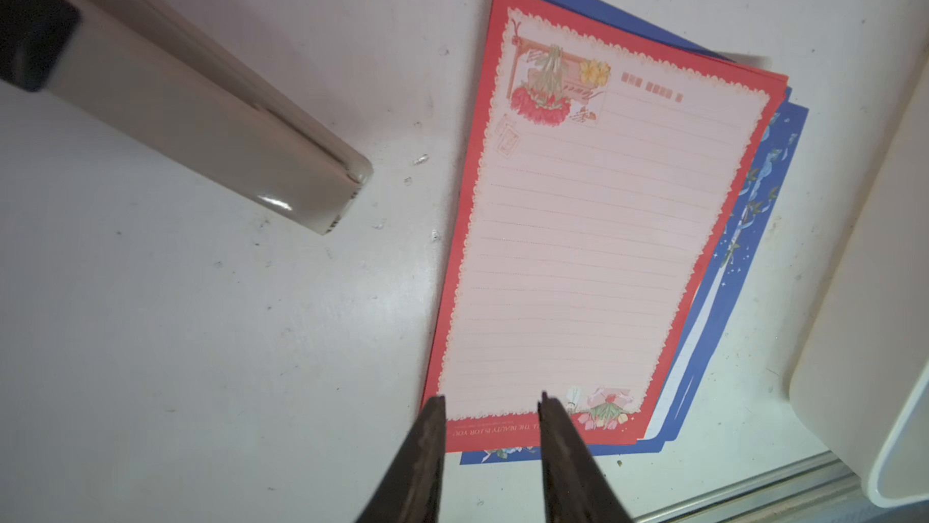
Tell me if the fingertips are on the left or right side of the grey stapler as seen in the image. Right.
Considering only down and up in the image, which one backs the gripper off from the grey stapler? Down.
